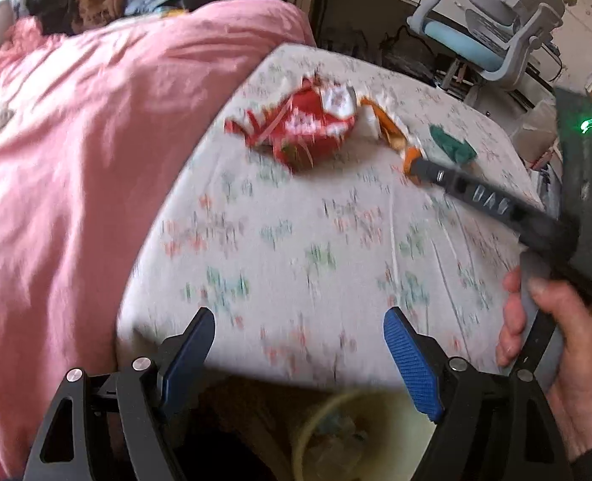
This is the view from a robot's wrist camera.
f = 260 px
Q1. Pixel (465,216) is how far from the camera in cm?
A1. 22.8 centimeters.

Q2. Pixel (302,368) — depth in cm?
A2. 13.9 centimeters.

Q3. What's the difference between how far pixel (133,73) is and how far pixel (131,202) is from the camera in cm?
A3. 2.8 centimeters.

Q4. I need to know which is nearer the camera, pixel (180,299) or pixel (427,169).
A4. Pixel (180,299).

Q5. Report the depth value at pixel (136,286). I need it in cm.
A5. 14.2 centimeters.

